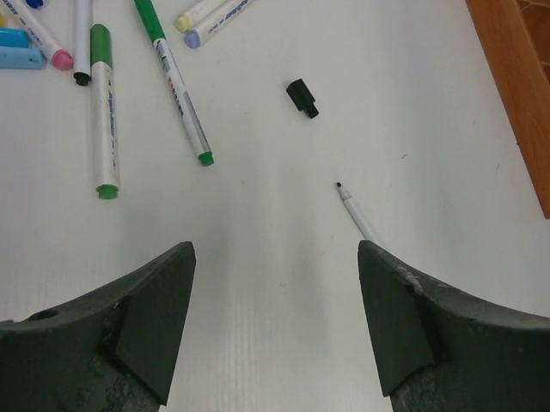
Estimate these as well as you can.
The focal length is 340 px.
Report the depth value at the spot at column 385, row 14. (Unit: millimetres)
~364 mm
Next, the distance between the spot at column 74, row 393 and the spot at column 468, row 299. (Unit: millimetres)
~91 mm
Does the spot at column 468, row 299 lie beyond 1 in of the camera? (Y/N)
Y
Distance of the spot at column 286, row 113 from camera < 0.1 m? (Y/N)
N
